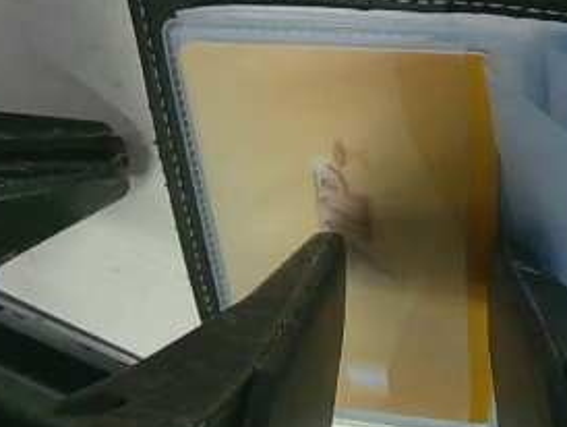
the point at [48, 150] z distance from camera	16 cm
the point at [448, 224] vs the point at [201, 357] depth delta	6 cm
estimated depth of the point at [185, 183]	17 cm
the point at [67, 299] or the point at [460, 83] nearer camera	the point at [460, 83]
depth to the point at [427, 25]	13 cm
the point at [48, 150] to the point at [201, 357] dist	8 cm
